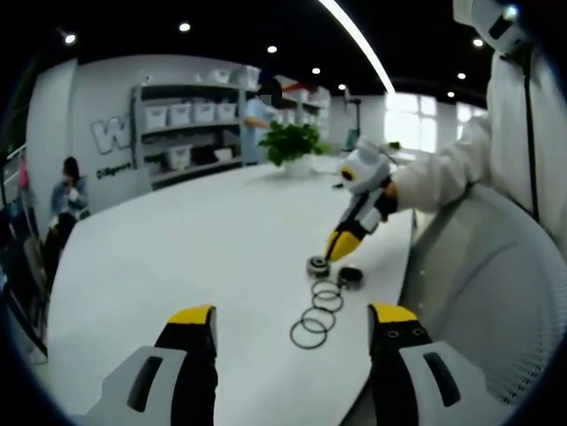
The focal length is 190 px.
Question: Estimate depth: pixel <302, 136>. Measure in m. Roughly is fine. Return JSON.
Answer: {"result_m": 0.88}

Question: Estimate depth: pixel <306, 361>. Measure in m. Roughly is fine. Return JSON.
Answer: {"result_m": 0.16}

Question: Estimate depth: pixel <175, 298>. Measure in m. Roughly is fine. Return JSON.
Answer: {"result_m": 0.24}

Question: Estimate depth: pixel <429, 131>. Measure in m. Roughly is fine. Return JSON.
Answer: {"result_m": 3.46}

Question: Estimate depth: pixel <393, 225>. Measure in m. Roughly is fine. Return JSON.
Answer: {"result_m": 0.45}

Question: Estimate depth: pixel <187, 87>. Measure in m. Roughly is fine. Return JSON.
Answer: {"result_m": 1.80}

